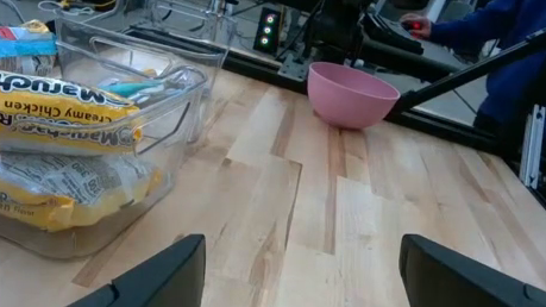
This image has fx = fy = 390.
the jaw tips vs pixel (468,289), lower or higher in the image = higher
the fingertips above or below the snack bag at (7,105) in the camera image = below
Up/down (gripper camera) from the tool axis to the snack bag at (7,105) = up
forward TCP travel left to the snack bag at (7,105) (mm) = 120
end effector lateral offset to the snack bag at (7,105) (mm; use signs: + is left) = 159
